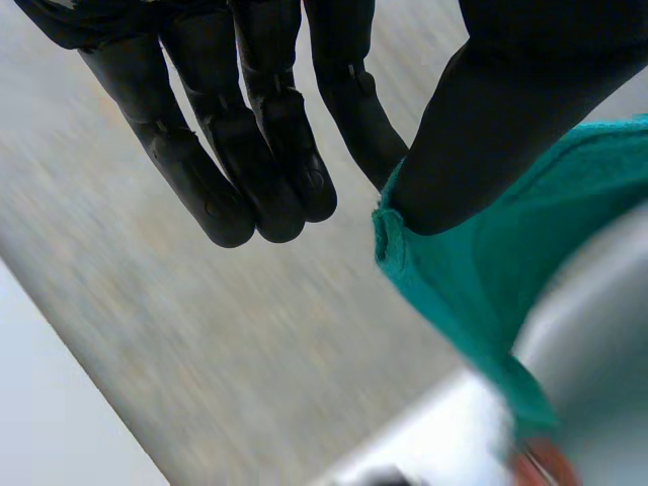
Q: Along the viewing direction, how far away is the spot at x=389, y=372 in centimetres?
A: 55.2
Q: distance camera the spot at x=120, y=179
I need it in centimetres.
A: 52.0
Q: What distance is the spot at x=135, y=424 from the camera at in centimetres?
A: 52.8
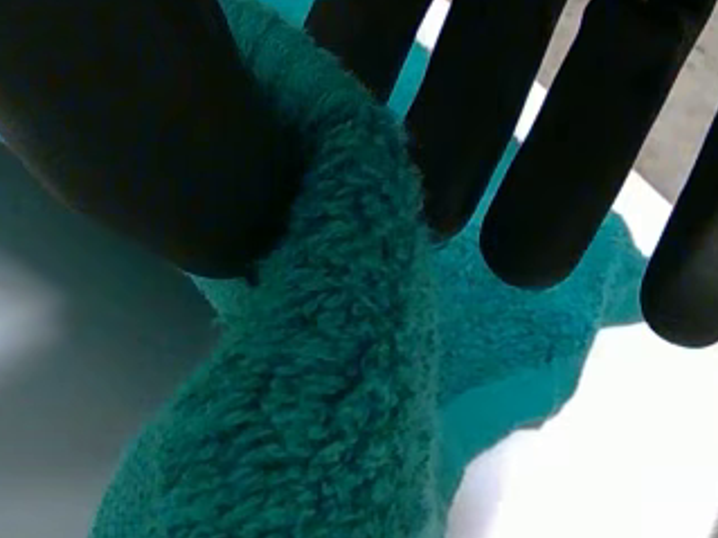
Q: Along the viewing direction, how far away is the spot at x=552, y=518 in centimetres?
A: 22.7
Q: distance camera the spot at x=147, y=327
I need it in centimetres.
A: 18.4
Q: What distance is the spot at x=638, y=433 from the camera at in centimetres?
A: 28.8
